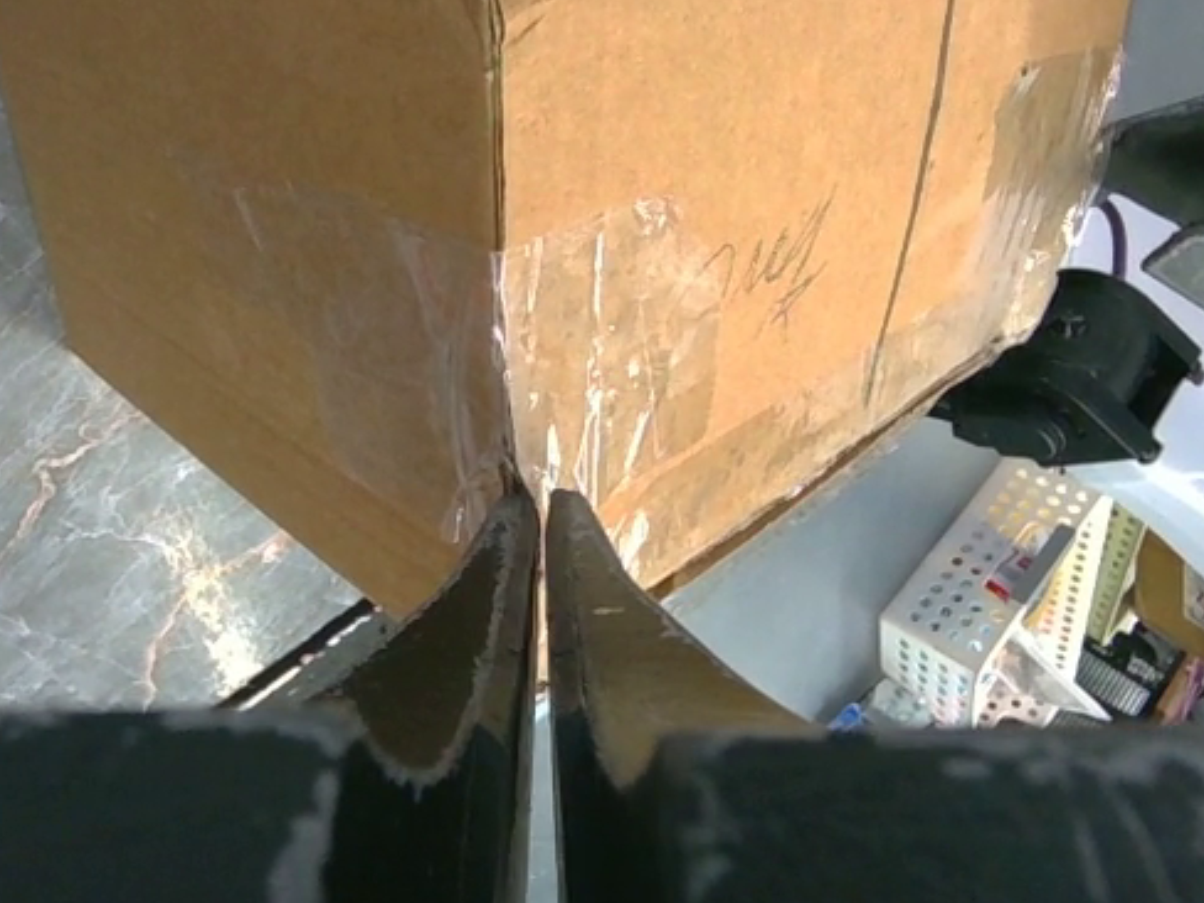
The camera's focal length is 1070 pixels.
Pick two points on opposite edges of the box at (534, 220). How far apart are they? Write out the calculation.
Physical size ≈ 24.6 cm
Edges: (44, 246), (1086, 191)
Size in the image = sqrt((1086 - 44)^2 + (246 - 191)^2) = 1043 px
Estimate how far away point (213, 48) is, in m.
0.158
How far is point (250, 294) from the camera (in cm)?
17.8
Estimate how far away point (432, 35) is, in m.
0.122
